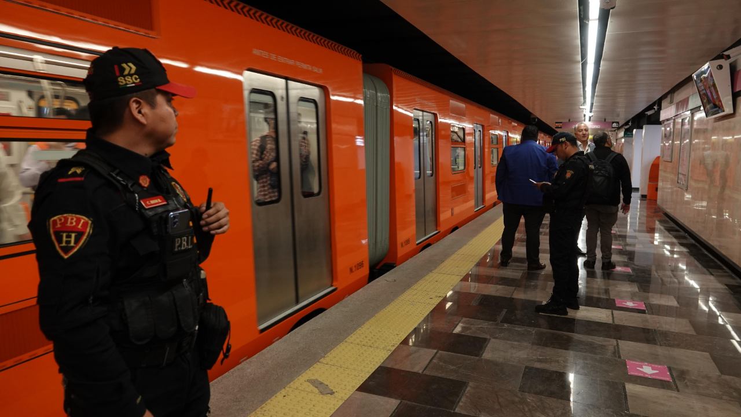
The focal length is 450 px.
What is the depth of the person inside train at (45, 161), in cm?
193.8
